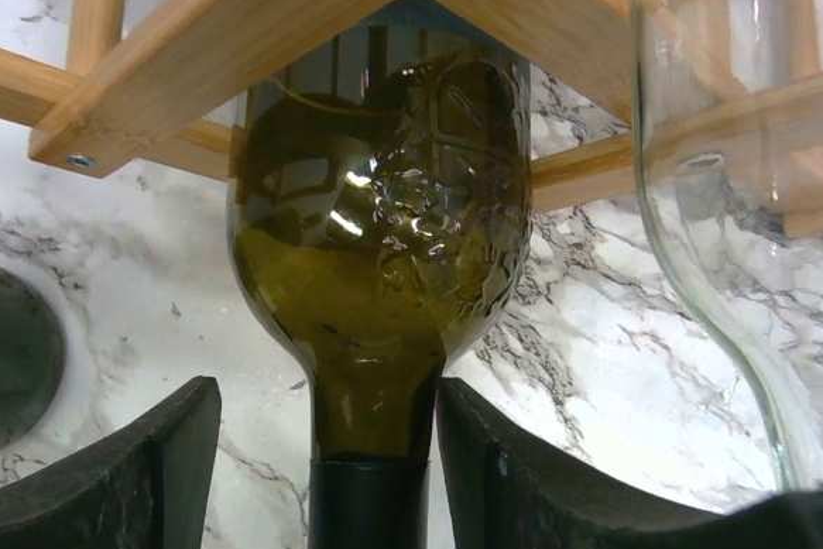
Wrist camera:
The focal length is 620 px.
If the robot was trying to centre the wooden wine rack at (113,109), did its aim overshoot to the right?
=> Yes
To centre the wooden wine rack at (113,109) in the frame, would a right or left pan of the camera help?
=> Left
